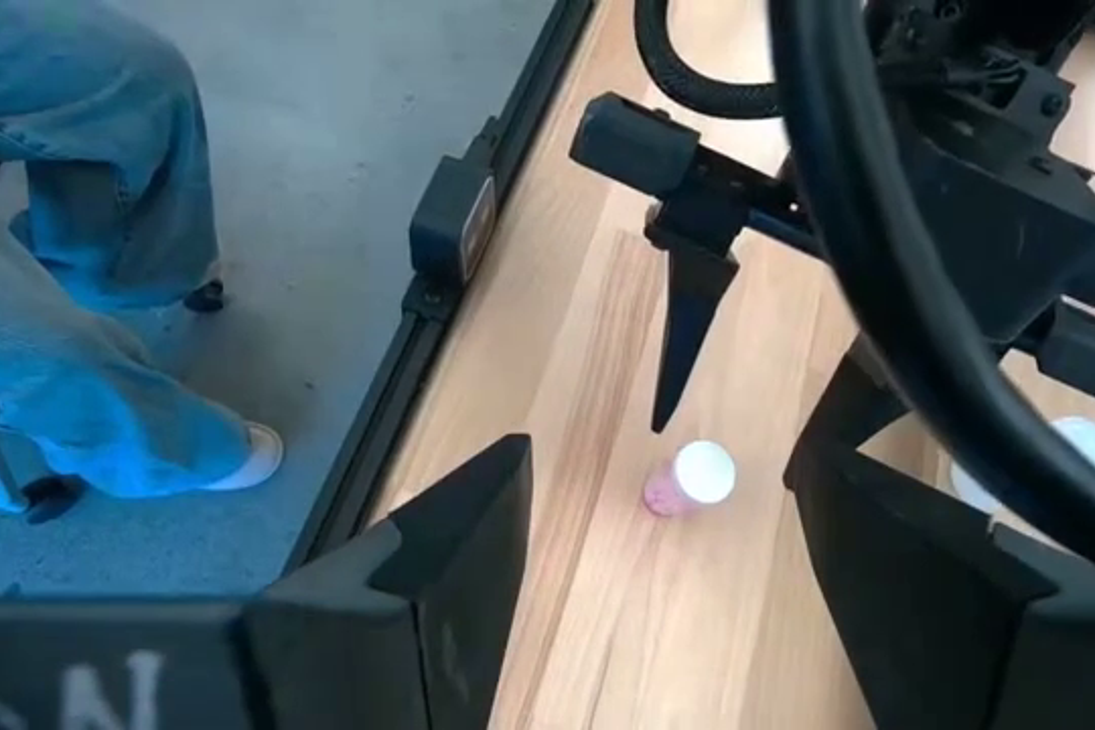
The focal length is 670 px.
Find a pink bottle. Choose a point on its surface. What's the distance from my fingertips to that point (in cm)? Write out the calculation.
Where the fingertips would meet: at (655, 479), depth ≈ 10.9 cm
Pink bottle: at (692, 483), depth ≈ 27.7 cm
Forward = object depth - fingertip depth = 27.7 - 10.9 = 16.8 cm
Right of the fingertips ≈ 3.2 cm
Down from the fingertips ≈ 3.0 cm
Total distance = sqrt(forward^2 + right^2 + down^2) = sqrt(16.8^2 + 3.2^2 + 3.0^2) = 17.4 cm
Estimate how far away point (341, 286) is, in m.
1.15
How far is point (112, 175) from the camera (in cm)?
65.3
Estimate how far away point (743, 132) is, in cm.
43.1
